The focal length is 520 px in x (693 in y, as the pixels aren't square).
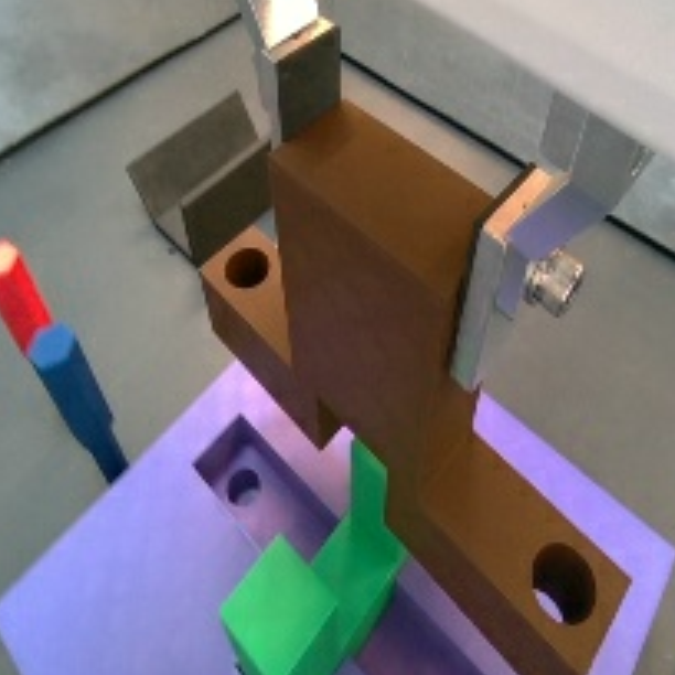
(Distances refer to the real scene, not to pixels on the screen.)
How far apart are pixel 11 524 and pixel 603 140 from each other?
35.1cm

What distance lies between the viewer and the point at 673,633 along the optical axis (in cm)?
27.1

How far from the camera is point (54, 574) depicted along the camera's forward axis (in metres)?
0.241

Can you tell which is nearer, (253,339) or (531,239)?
(531,239)

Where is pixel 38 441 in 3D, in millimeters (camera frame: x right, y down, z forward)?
(-199, 52, 345)

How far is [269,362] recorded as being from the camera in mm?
223

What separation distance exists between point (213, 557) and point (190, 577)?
0.012 metres

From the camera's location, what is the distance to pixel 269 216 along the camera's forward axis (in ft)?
1.488

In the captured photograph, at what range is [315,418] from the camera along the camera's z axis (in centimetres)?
21.2

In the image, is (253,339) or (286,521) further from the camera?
(286,521)

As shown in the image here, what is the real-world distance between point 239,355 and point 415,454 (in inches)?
4.57

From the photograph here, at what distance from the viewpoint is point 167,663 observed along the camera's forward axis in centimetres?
22.0

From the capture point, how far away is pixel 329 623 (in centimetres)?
17.9

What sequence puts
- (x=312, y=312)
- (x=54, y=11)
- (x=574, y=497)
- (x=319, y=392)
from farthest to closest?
(x=54, y=11), (x=574, y=497), (x=319, y=392), (x=312, y=312)

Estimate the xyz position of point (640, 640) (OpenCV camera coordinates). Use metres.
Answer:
(0.135, 0.101, 0.220)

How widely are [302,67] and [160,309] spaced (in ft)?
0.948

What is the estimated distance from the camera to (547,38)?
0.066 metres

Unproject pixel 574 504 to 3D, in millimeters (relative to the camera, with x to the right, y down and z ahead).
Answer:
(119, 63, 254)

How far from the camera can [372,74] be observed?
1.878ft

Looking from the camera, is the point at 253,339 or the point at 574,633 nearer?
the point at 574,633

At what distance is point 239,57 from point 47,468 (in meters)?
0.406

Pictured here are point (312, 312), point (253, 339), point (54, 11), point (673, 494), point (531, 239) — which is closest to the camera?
point (531, 239)

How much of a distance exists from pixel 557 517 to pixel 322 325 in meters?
0.094
